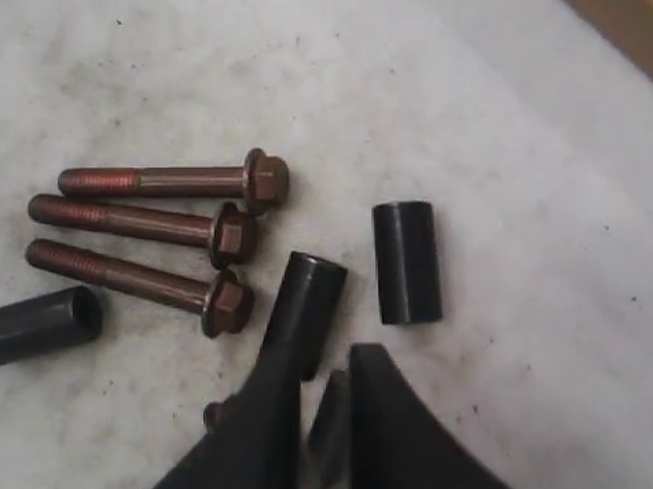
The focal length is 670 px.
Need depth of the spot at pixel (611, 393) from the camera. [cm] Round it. 19 cm
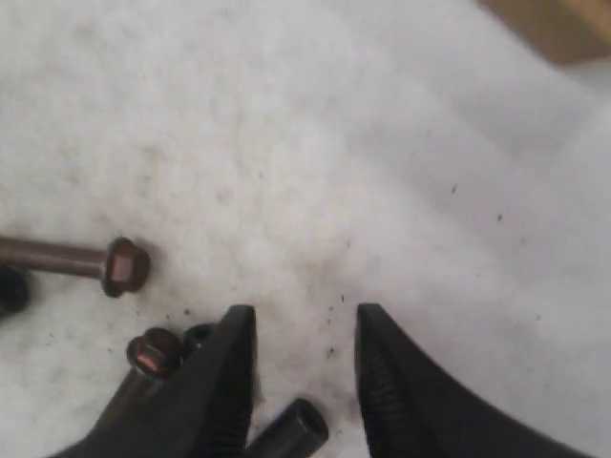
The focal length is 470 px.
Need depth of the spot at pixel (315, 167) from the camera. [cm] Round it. 16 cm
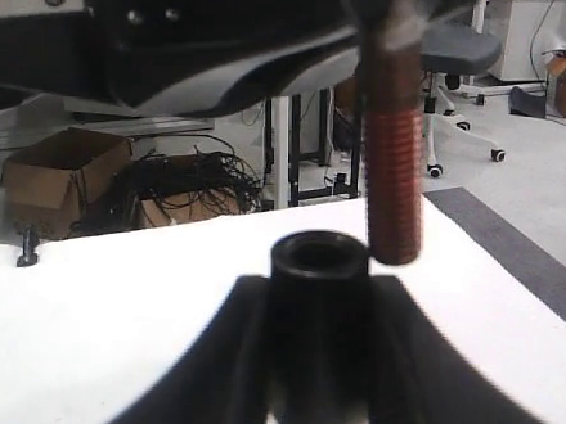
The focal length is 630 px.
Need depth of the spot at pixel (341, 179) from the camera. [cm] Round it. 251 cm
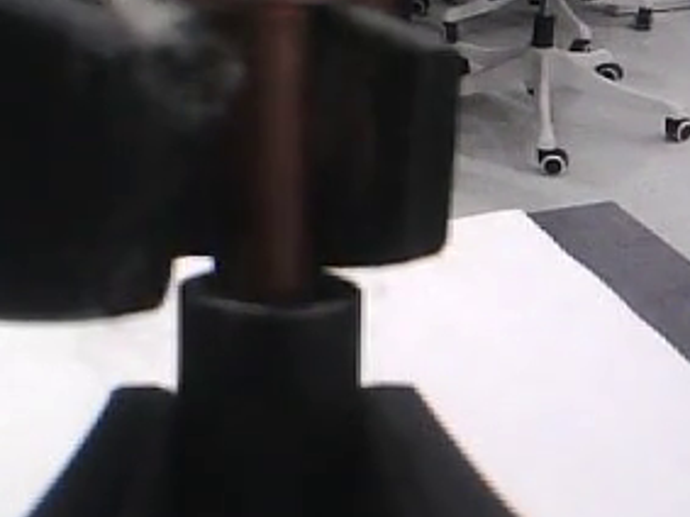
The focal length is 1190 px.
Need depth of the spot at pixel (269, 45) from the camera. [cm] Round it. 10 cm
